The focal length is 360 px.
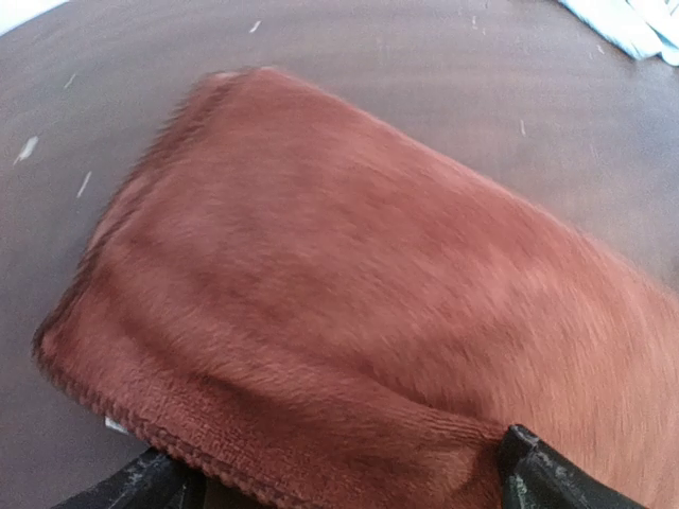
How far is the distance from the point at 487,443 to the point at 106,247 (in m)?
0.138

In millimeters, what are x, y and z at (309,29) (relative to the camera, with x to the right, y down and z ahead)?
(-22, -130, 167)

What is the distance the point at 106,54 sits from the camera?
0.492ft

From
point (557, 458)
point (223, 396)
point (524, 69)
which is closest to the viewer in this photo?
point (557, 458)

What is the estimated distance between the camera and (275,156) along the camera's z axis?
12.2cm

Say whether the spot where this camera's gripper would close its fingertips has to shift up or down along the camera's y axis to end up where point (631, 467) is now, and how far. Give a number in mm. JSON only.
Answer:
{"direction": "down", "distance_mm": 29}

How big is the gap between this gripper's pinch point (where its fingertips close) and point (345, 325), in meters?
0.037

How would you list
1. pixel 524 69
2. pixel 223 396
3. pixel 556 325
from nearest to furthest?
1. pixel 223 396
2. pixel 556 325
3. pixel 524 69

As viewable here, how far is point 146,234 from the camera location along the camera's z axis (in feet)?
0.344

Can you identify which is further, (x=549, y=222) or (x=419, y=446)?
(x=549, y=222)

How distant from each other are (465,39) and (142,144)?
0.189 m

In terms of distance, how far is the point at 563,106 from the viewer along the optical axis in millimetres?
172

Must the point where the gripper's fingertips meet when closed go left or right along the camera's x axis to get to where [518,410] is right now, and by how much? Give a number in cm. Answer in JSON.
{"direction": "right", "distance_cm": 5.4}

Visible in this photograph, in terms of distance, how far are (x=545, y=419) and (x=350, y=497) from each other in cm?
7.0

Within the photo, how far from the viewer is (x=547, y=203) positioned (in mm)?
144

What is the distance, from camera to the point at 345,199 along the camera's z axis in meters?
0.119

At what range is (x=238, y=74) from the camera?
0.146m

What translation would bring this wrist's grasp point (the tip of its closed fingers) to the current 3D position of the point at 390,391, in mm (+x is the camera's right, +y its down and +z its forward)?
(11, -17, 5)

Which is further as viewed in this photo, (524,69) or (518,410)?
(524,69)

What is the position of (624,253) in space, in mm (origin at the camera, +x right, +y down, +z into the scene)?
(137, -6, 141)

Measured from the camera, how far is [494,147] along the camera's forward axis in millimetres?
151

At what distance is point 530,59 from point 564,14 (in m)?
0.131

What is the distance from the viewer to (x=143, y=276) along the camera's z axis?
0.099 meters

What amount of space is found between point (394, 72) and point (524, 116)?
0.073 metres

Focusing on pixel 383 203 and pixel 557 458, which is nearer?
pixel 557 458

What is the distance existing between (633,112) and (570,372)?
214mm

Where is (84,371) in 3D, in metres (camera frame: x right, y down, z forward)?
(-0.081, 0.032, 0.085)
